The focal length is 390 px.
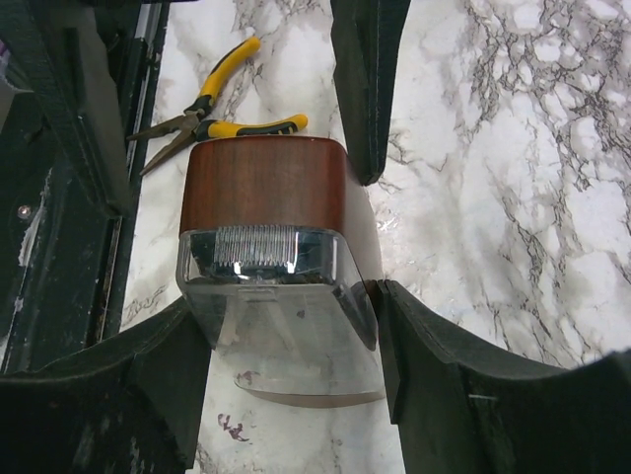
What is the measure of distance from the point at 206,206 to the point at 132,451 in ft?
0.172

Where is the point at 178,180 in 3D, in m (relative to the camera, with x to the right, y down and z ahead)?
(-0.119, -0.051, 0.329)

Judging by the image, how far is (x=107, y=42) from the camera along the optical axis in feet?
1.233

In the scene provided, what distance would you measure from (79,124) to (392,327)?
10.9cm

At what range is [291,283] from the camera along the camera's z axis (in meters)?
0.084

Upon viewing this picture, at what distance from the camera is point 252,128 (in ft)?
1.051

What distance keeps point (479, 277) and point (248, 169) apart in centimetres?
23.0

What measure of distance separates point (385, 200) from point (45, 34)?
0.242 metres

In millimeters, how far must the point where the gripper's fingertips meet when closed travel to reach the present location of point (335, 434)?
145

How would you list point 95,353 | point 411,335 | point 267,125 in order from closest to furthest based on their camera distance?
point 95,353 < point 411,335 < point 267,125

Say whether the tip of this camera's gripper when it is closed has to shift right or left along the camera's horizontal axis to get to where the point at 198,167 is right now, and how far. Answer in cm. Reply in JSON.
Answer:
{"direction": "left", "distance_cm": 2.3}

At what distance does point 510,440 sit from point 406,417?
6.1 cm

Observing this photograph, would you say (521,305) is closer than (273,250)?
No

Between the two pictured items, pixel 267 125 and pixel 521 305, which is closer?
pixel 521 305

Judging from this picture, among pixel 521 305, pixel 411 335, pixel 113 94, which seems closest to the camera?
pixel 411 335

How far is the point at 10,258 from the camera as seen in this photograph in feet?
1.036

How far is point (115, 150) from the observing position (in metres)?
0.119

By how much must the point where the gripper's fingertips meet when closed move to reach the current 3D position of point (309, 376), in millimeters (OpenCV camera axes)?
(2, 36, 7)

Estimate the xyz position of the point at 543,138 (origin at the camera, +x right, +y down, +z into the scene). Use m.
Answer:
(0.180, -0.081, 0.306)

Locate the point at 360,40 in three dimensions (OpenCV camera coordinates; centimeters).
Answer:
(1.2, -5.6, 10.8)

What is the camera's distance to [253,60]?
36.8cm

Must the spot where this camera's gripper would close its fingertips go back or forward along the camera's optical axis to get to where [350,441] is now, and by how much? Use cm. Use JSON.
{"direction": "forward", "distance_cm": 9.5}

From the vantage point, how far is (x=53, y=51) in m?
0.092

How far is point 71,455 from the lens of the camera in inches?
2.40

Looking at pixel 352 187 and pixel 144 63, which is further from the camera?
pixel 144 63

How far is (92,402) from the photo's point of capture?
0.063 meters

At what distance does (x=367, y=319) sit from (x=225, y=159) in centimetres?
6.6
